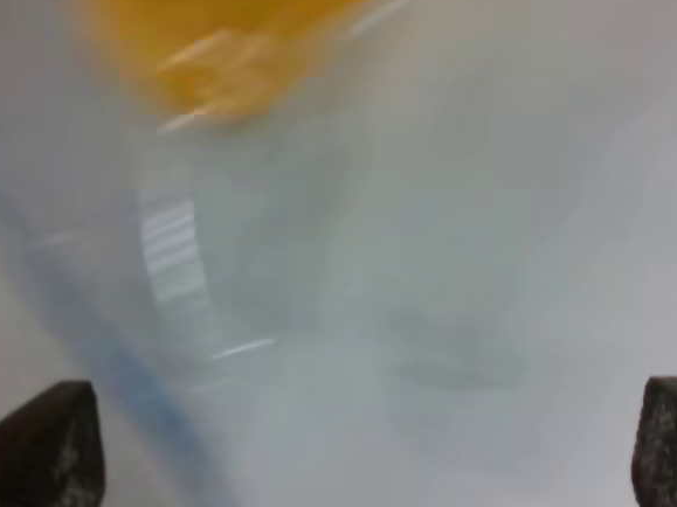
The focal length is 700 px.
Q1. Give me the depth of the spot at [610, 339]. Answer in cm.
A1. 20.6 centimeters

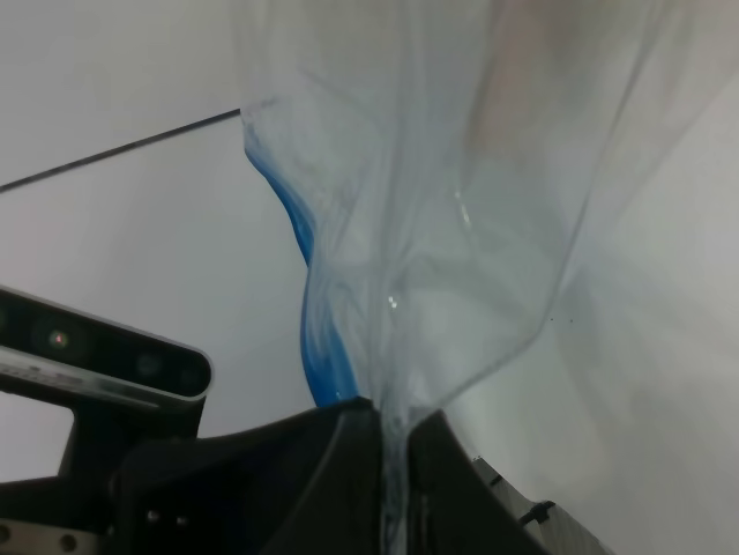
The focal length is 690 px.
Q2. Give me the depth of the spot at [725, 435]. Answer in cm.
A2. 27.7 centimeters

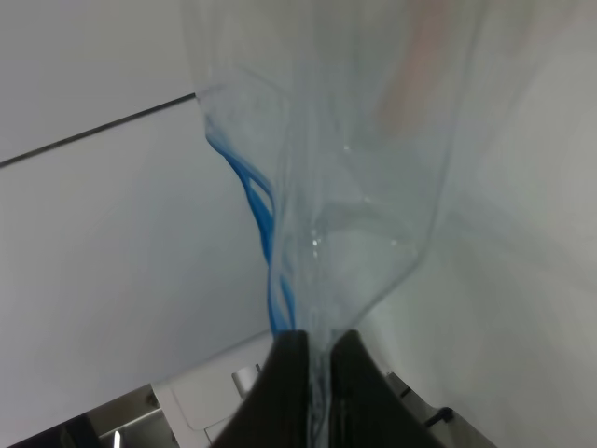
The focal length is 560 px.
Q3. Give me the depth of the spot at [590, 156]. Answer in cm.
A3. 22.6 centimeters

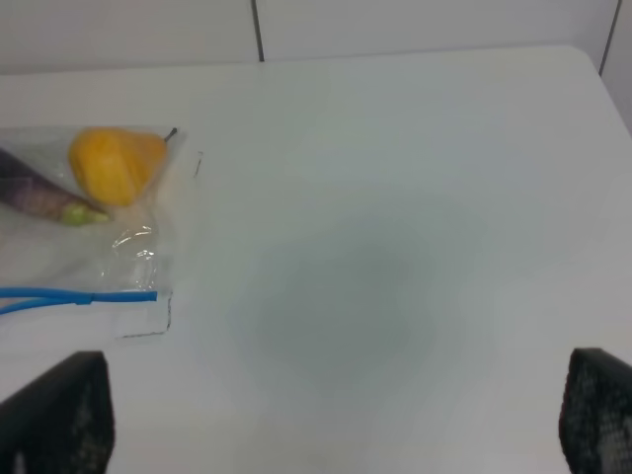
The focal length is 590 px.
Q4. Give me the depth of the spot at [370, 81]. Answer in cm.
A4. 66.2 centimeters

